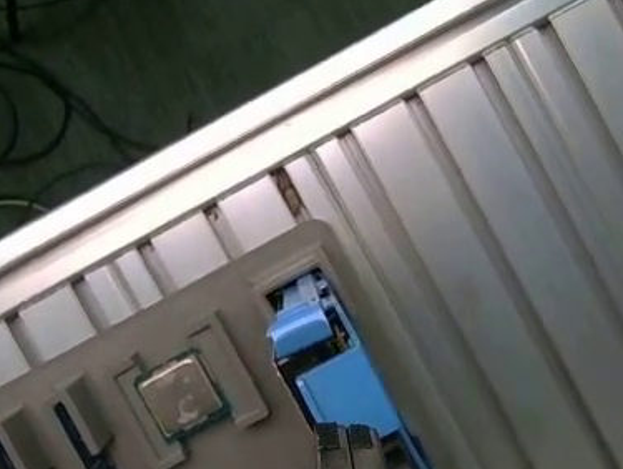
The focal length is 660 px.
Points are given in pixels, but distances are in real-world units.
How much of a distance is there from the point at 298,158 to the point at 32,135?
97.9 centimetres

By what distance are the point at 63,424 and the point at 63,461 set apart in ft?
0.126

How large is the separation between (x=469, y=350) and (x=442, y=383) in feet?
0.074

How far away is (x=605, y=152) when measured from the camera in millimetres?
346

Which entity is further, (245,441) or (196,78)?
(196,78)

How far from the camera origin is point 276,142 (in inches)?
13.54

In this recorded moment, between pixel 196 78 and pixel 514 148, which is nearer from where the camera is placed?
pixel 514 148

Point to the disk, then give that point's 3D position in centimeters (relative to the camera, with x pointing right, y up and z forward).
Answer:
(329, 370), at (0.5, -3.8, 18.8)

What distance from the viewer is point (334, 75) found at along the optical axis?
340 millimetres

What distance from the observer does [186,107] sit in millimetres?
1164

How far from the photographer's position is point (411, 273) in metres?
0.348

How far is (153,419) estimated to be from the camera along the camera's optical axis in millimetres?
331

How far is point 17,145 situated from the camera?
1.175 metres

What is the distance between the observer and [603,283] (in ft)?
1.147

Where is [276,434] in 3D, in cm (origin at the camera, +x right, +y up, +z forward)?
(-1.8, -10.2, 34.2)

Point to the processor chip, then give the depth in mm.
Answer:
(175,396), 329 mm

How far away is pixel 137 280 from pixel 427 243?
0.505 feet

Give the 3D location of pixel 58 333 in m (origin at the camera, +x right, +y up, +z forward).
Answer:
(-0.133, -0.052, 0.346)
